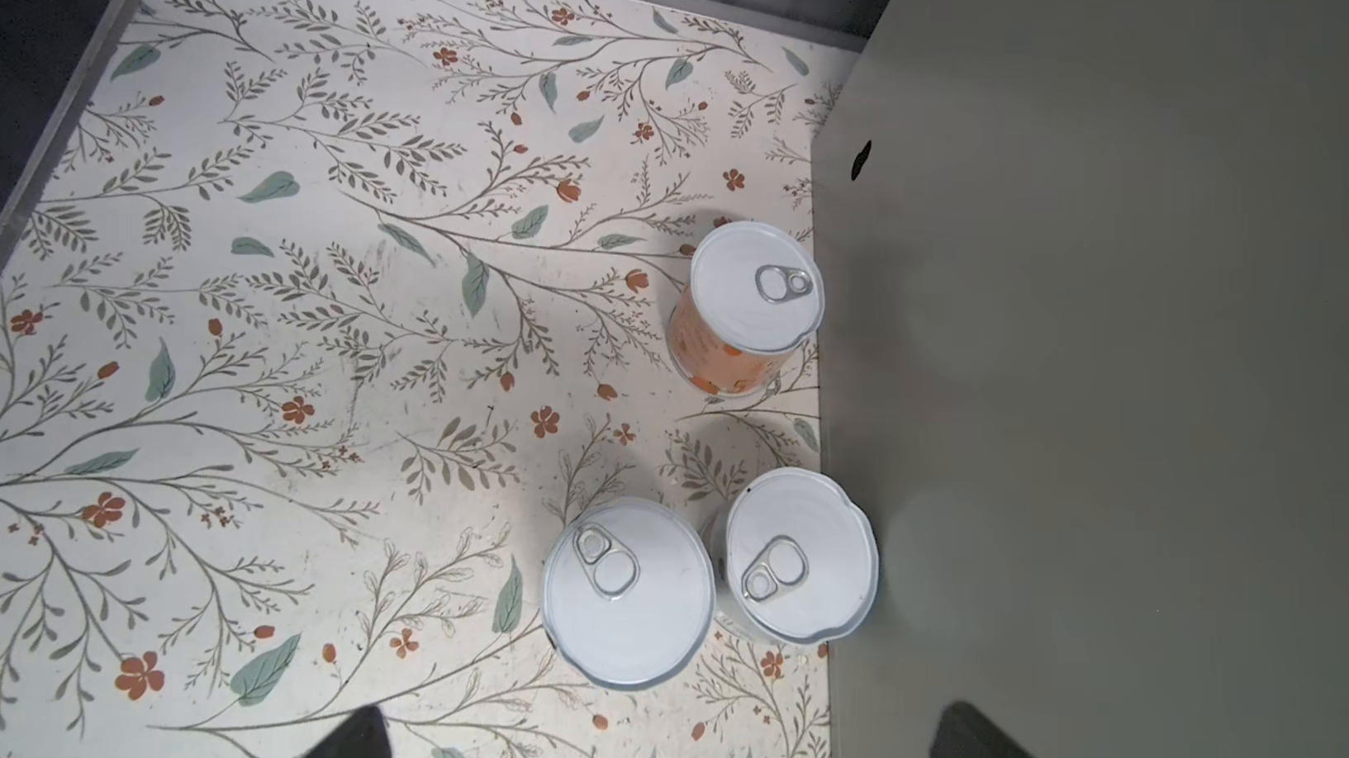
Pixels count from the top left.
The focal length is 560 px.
Find which of the can seen at (x=752, y=303) and the lid seen at (x=630, y=581) lies farther from the camera.
can

width of the lid seen at (x=630, y=581) (centimeters)? Roughly is fine. Digits only.
7

